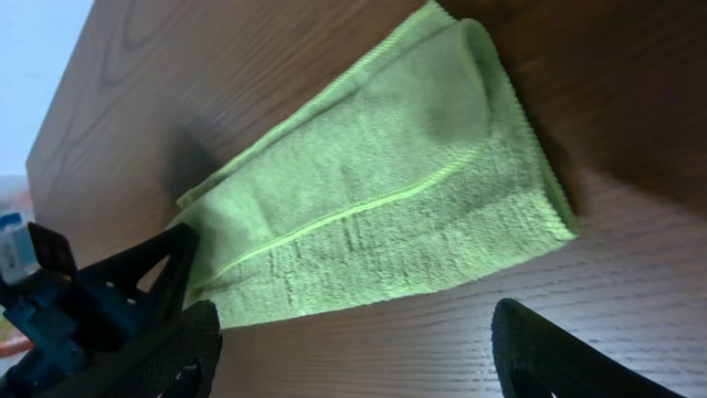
Operator: Estimate how far from the lens the green cloth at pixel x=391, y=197 is. No need to be exact.
Robot: Roughly 183 millimeters
Operator: Left or right of the gripper: the green cloth?
Robot: Right
